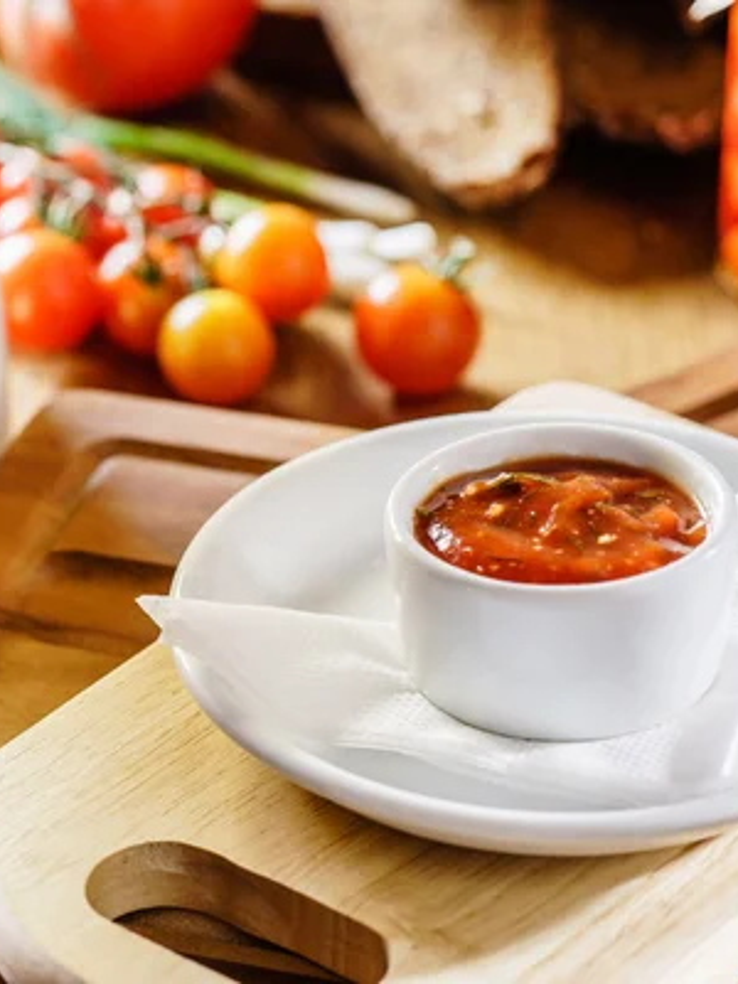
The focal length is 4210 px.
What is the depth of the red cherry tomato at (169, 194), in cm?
111.8
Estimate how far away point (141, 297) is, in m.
1.08
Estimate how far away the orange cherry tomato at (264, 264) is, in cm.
107.6
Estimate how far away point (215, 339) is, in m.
1.05
